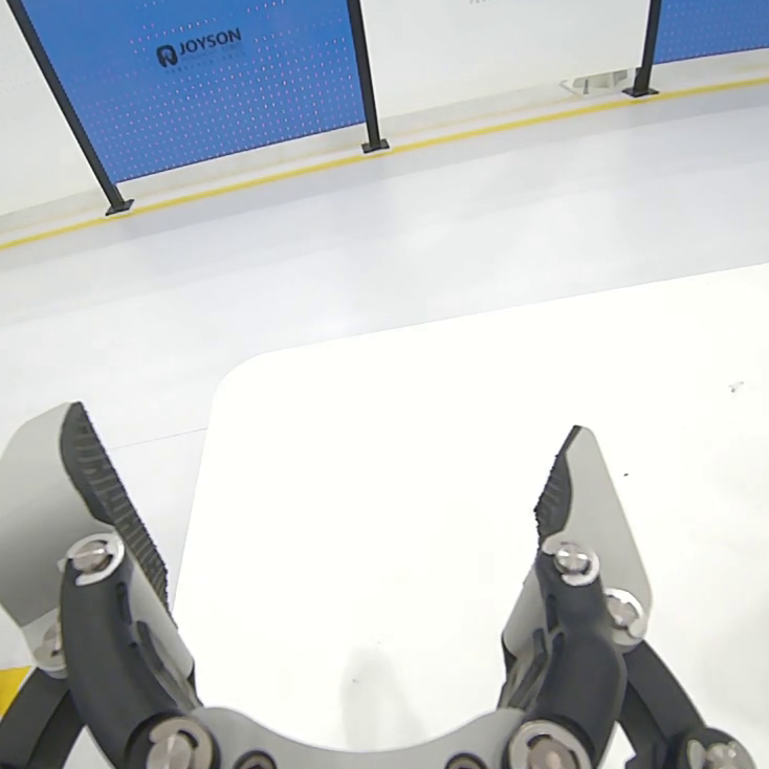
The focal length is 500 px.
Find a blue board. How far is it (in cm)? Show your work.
Position in the image: (202, 37)
Edge pixels: (58, 73), (344, 2)
Span in the image = sqrt((344 - 58)**2 + (73 - 2)**2) = 295 px
Physical span ~ 127.9 cm
Distance from the camera = focal length * physical span / span in the image = 500 * 127.9 / 295 = 216.8 cm
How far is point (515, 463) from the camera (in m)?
0.322
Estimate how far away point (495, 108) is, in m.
2.473
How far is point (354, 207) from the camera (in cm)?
215.1
